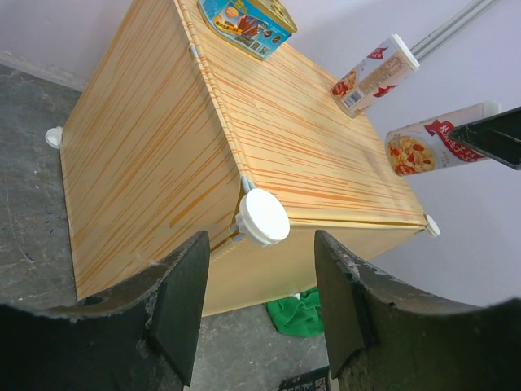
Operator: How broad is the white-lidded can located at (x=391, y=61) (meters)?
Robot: Something like 0.063m.
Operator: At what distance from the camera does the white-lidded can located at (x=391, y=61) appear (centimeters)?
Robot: 45.6cm, roughly.
